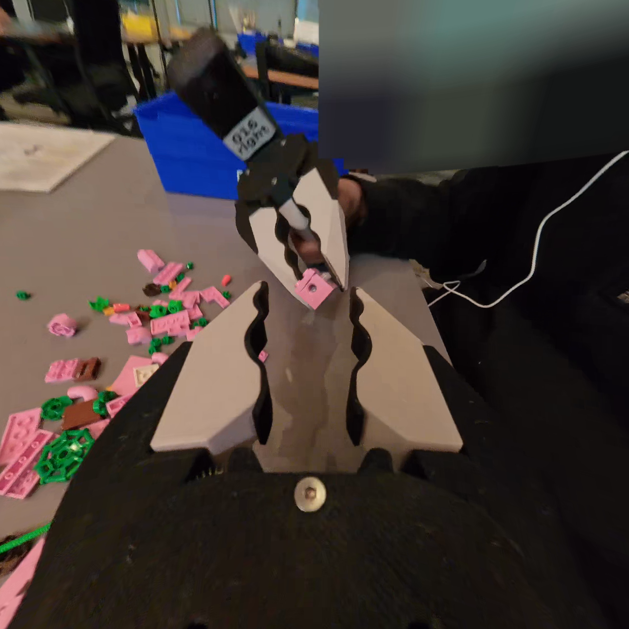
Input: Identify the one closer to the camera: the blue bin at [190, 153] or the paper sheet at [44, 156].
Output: the blue bin
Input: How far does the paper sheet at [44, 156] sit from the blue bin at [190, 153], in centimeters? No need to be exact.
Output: roughly 28 centimeters
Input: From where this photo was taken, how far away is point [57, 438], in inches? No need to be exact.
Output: roughly 6 inches
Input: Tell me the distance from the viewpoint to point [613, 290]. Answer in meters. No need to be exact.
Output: roughly 0.17 meters
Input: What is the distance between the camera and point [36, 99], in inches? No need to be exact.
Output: roughly 61 inches
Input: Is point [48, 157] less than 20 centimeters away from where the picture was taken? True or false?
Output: false
